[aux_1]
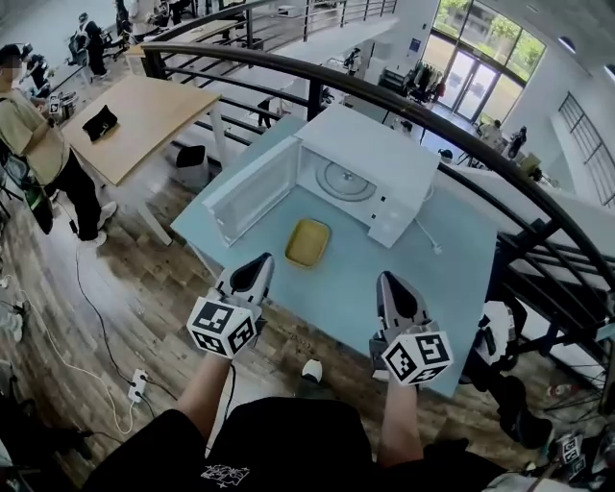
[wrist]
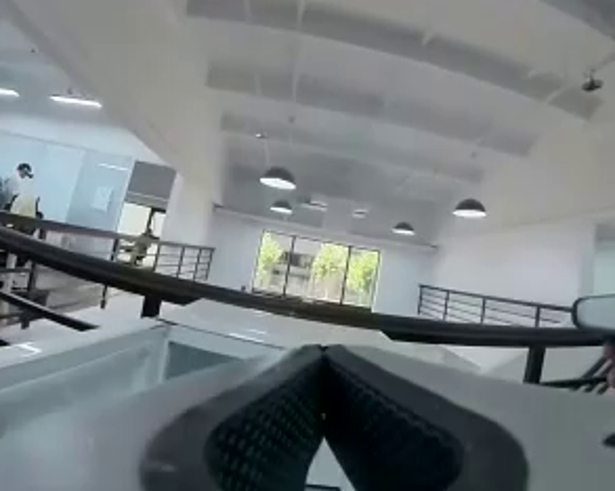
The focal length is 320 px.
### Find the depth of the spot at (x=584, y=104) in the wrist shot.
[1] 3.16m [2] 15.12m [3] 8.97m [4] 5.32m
1

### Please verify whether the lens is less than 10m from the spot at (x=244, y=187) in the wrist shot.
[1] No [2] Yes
2

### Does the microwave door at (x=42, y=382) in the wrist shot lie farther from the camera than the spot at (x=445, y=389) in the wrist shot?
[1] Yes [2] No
1

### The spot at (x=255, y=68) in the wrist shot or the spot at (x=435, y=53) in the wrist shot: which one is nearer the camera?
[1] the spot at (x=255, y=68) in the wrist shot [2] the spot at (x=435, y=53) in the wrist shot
2

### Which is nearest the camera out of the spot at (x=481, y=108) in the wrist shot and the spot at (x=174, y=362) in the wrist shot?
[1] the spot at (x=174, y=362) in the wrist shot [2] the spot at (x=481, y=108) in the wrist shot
1

